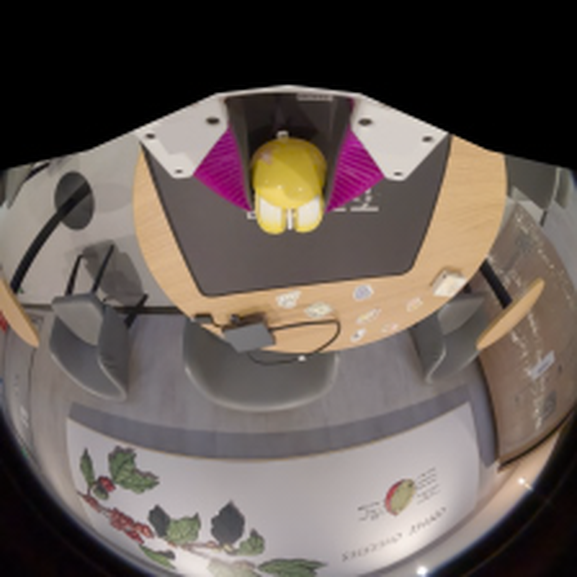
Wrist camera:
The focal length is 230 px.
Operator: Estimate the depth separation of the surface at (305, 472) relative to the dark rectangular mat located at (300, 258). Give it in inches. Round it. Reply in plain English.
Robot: That's about 25 inches.
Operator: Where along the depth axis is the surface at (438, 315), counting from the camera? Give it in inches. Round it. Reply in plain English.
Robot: It's roughly 46 inches from the lens.
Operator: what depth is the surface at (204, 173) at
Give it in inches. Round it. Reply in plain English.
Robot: It's about 4 inches away.
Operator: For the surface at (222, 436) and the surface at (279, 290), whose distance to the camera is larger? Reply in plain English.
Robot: I'd go with the surface at (222, 436).
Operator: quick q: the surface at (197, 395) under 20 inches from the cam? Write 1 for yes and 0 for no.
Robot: 0
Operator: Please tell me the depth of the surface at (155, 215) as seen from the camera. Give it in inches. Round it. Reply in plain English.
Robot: Looks like 8 inches.
